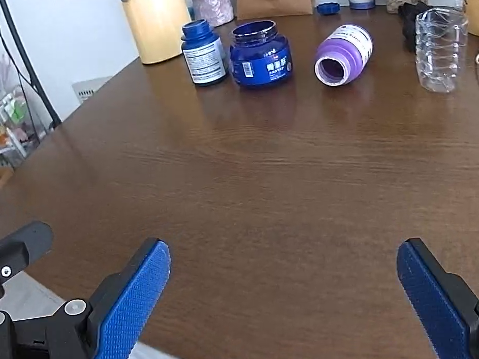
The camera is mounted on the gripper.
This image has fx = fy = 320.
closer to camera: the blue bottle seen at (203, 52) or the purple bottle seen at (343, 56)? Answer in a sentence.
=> Looking at the blue bottle seen at (203, 52) and the purple bottle seen at (343, 56), what sits nearer the lens is the purple bottle.
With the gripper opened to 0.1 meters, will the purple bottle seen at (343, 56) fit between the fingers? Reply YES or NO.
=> YES
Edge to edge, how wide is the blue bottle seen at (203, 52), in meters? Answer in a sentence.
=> For the blue bottle seen at (203, 52), the width is 0.060 meters.
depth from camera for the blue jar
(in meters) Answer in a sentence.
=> The blue jar sits 0.401 meters from the camera.
